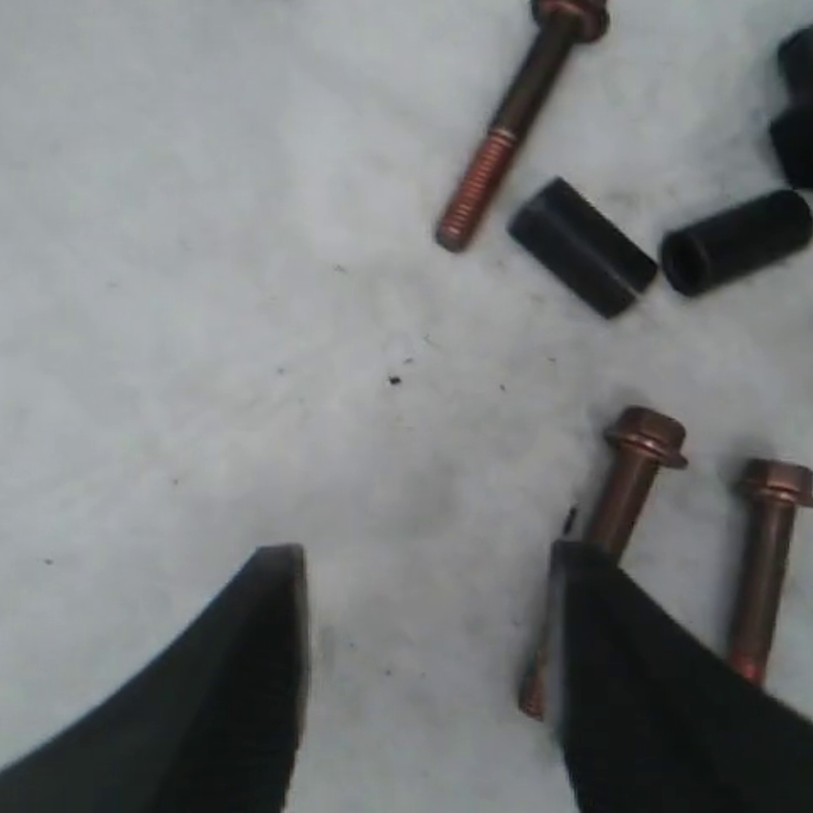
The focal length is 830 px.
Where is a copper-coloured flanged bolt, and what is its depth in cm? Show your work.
Position in the image: (778, 490)
Opposite edges: (770, 655), (781, 462)
Apparent span = √((781 − 770)² + (655 − 462)²) = 193 px
Actual span ≈ 4.7 cm
Distance = focal length × actual span ÷ apparent span = 830 × 4.7 ÷ 193 = 20.2 cm
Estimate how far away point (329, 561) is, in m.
0.19
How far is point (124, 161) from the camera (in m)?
0.19
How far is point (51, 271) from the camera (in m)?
0.18
